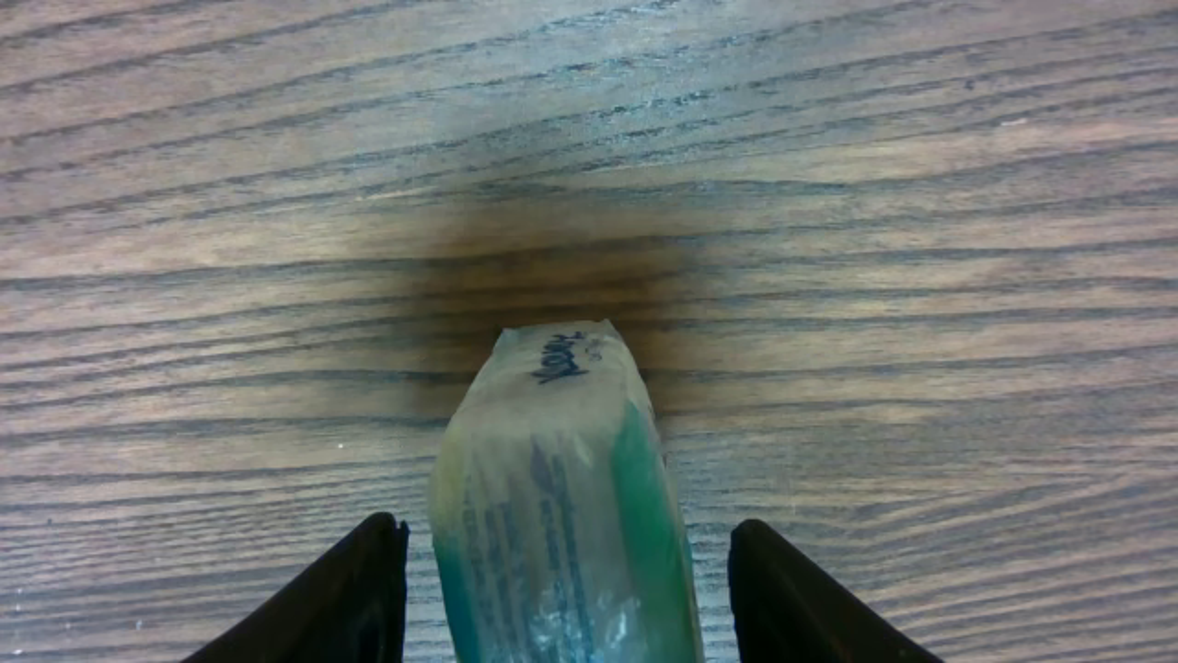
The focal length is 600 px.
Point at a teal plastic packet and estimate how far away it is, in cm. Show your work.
Pixel: (562, 551)
Endpoints: (429, 518), (670, 487)
Apparent span = sqrt((670 - 429)^2 + (518 - 487)^2) = 243 px
Real span: about 3.0 cm
Depth = focal length * real span / apparent span = 600 * 3.0 / 243 = 7.4 cm
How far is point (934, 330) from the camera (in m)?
0.117
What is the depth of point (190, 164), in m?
0.111
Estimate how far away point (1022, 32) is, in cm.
10.7
